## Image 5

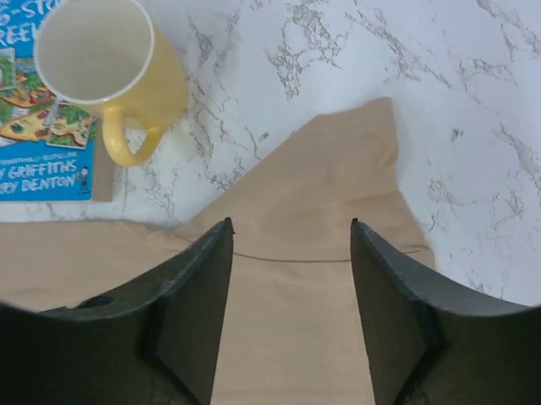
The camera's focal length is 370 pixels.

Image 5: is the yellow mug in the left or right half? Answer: left
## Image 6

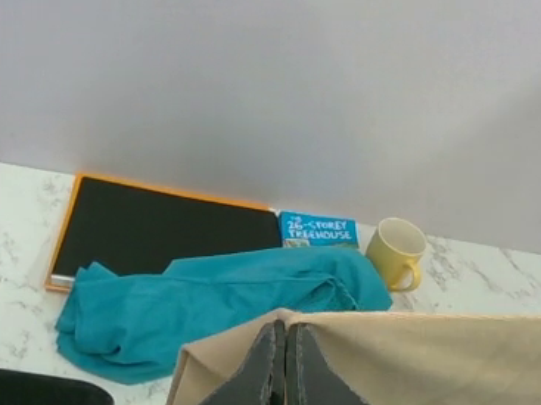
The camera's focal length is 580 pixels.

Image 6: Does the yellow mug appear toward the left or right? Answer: right
